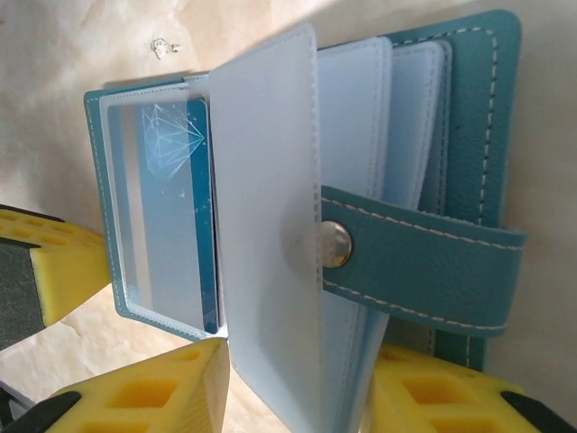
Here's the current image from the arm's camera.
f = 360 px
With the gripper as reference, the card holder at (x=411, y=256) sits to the right.
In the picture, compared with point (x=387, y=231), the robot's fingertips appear lower.
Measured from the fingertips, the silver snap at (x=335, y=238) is 4 cm away.
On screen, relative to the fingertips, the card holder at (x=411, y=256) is higher.
